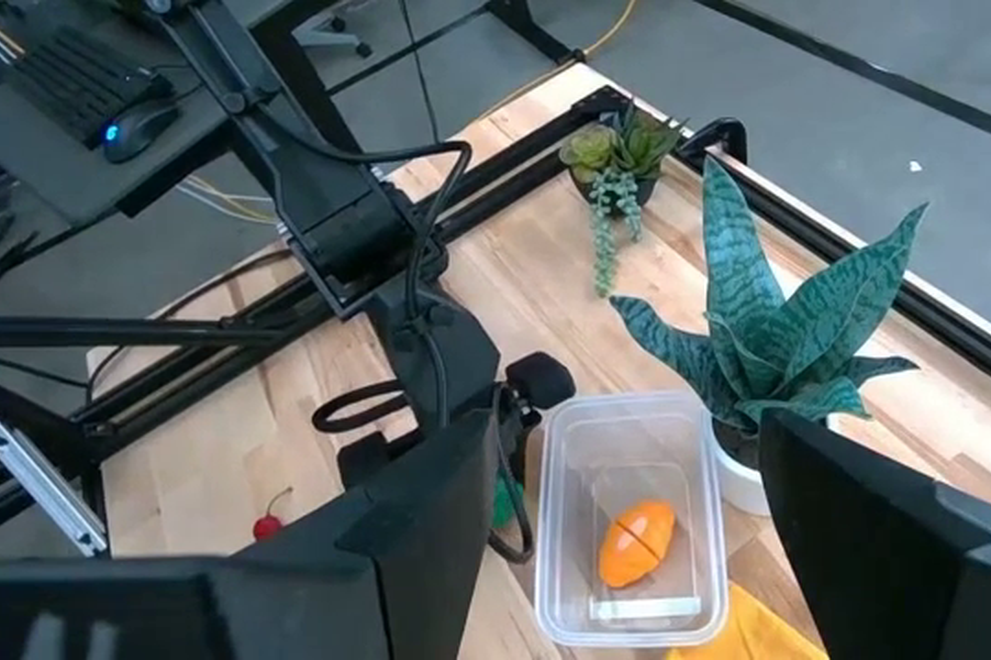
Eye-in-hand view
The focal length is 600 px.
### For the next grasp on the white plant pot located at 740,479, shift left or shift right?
Going by the photo, right.

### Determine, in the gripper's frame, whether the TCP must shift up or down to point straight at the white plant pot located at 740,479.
The gripper should go down.

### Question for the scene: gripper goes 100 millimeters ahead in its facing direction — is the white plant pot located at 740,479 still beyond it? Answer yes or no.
Yes

